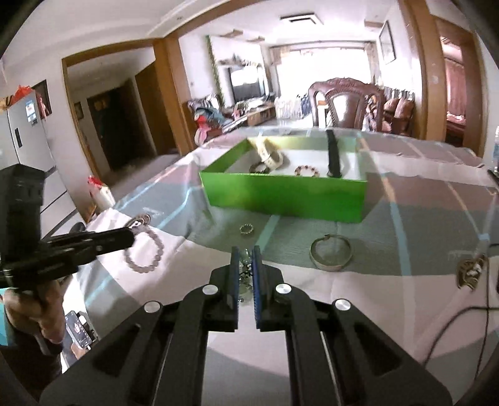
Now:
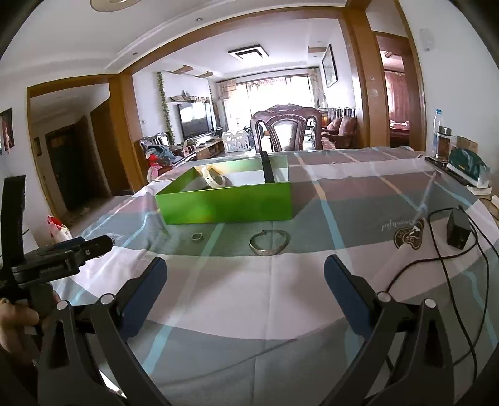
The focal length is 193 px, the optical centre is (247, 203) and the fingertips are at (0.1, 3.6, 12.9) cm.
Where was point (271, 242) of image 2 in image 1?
[334, 252]
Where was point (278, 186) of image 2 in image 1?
[349, 183]
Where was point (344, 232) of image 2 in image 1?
[413, 253]
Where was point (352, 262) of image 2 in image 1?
[416, 295]
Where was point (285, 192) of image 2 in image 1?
[357, 191]
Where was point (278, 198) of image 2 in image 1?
[348, 196]
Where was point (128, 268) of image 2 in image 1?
[162, 259]
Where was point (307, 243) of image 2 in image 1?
[374, 261]
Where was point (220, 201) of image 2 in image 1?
[277, 188]
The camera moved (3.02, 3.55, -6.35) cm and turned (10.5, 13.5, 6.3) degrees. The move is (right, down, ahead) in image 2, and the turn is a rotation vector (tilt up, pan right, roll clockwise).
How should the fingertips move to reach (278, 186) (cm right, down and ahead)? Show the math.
Match in image 1: (349, 183)
Lens distortion: too large to triangulate
Estimated depth: about 31.7 cm
Right of the camera: about 5.3 cm
Down from the camera: about -2.8 cm
Offset = (right, down, depth) - fingertips = (5.3, -2.8, 31.7) - (0.1, 3.6, 12.9) = (5.2, -6.4, 18.8) cm
Is that point where the fingertips would close? no
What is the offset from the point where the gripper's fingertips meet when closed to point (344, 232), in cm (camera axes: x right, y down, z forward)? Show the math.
Match in image 1: (413, 253)
Lens distortion: too large to triangulate
Estimated depth: about 28.3 cm
Right of the camera: about 16.0 cm
Down from the camera: about 4.8 cm
Offset = (right, down, depth) - fingertips = (16.0, 4.8, 28.3) - (0.1, 3.6, 12.9) = (15.9, 1.2, 15.4) cm
Is that point where the fingertips would close? no
